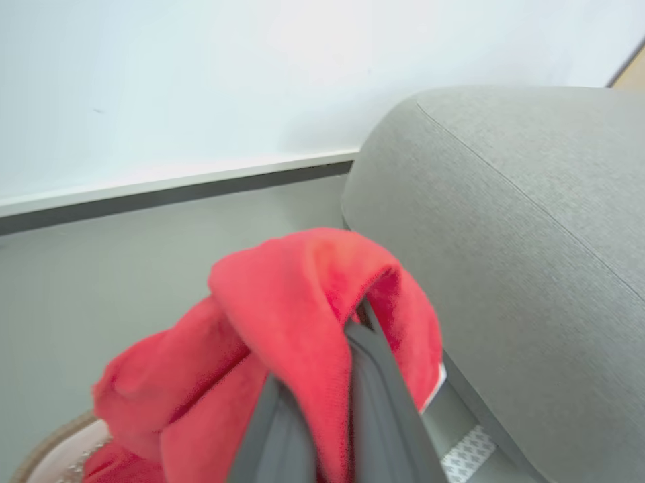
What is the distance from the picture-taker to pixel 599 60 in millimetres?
1110

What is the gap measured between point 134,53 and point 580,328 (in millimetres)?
629

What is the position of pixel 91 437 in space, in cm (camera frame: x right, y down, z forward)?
(-20.7, 17.5, 27.8)

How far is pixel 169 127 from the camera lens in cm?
54.9

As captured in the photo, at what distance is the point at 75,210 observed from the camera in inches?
22.15

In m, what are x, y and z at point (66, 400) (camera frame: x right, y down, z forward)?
(-0.324, 0.202, 0.397)

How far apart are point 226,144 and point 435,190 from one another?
1.335 ft

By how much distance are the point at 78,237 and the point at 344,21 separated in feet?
1.93

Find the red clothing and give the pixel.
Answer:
(284, 301)

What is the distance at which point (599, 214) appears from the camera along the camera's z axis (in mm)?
328

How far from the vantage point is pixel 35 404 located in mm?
386

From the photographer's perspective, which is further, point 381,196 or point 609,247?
point 381,196

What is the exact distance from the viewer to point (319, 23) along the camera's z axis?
551 millimetres

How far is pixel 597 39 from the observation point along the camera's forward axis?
3.306ft

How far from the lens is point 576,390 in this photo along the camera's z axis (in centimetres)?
31.3

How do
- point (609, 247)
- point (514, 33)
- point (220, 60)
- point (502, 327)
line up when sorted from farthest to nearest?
point (514, 33), point (220, 60), point (502, 327), point (609, 247)

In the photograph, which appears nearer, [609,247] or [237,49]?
[609,247]

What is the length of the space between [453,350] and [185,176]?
54.5 cm
